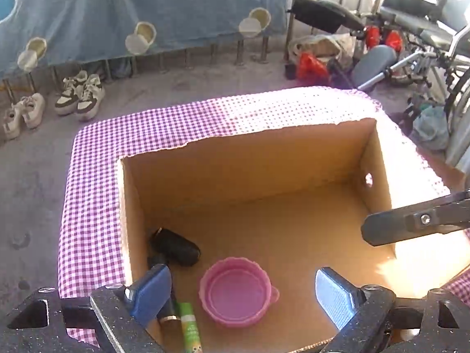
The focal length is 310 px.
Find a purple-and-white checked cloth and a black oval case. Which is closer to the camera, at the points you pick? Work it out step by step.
Purple-and-white checked cloth: pixel (95, 183), depth ~ 38.4 cm
Black oval case: pixel (175, 247), depth ~ 31.5 cm
Comparison: 31.5 < 38.4
Closer to the camera: black oval case
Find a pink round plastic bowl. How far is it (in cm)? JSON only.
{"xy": [237, 292], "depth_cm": 29.2}
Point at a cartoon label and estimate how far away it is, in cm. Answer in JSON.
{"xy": [190, 329], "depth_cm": 25.5}
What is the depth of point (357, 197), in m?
0.39
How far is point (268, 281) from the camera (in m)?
0.28
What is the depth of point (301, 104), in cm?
51.8
